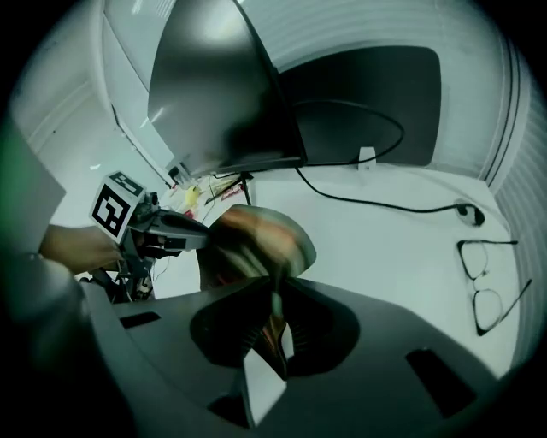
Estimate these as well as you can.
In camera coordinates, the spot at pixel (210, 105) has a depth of 0.172 m.
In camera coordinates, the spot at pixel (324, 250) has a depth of 0.198 m.
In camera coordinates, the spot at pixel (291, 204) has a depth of 0.297 m.
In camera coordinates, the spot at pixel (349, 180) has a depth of 0.266 m.
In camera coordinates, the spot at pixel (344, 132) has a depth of 0.230 m.
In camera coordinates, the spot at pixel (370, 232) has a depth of 0.179 m.
